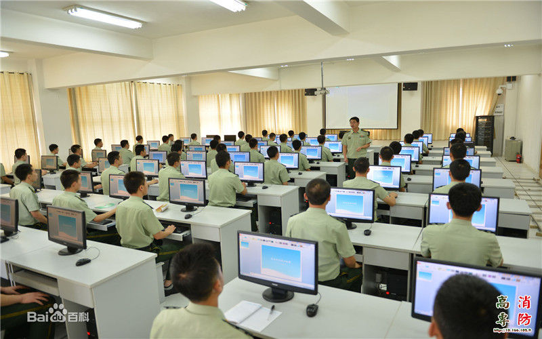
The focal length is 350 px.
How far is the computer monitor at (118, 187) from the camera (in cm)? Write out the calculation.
Edges: (123, 174), (123, 199)
True span ≈ 35.6 cm
Span in pixels = 199 − 174 = 25 px
Distance from the camera = focal length × true span ÷ span in pixels = 350 × 35.6 ÷ 25 = 498.4 cm
